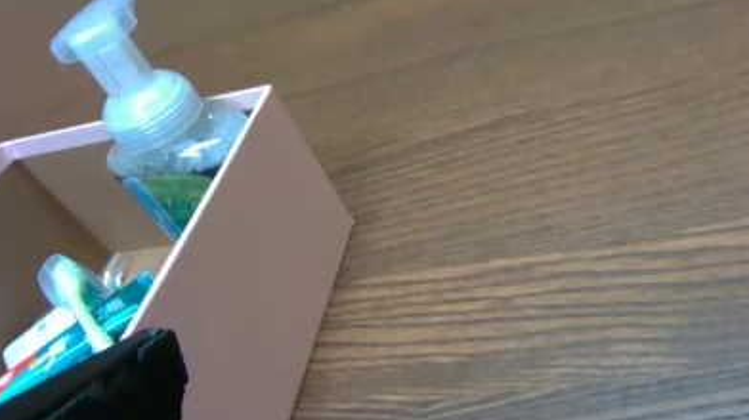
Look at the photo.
Q1. How far away is the soap pump bottle from the hand's fingertips? Measure in mm. No need to be exact.
A1. 238

Q2. What's the approach distance from the fingertips to the box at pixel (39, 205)? Measure in mm. No need to be exact.
A2. 247

Q3. In this wrist-cam shot, is the box on the left or the right side of the fingers?
A3. left

